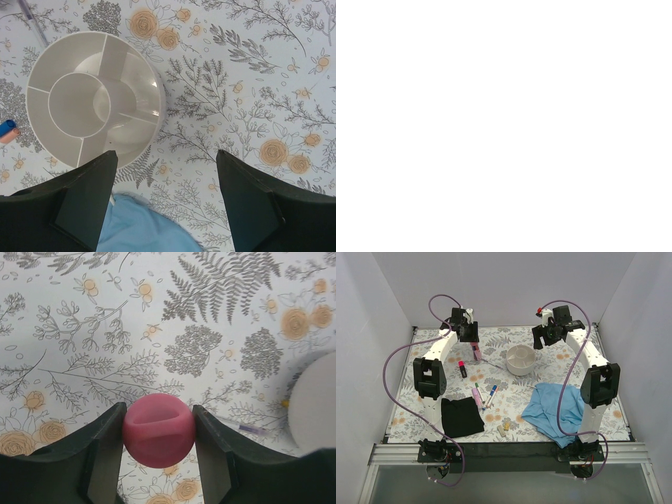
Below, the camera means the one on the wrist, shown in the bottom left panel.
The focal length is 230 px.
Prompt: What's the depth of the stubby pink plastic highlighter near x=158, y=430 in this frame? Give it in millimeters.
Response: 119 mm.

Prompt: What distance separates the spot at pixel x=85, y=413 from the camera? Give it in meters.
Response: 0.252 m.

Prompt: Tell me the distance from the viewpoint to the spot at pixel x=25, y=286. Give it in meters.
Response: 0.224 m.

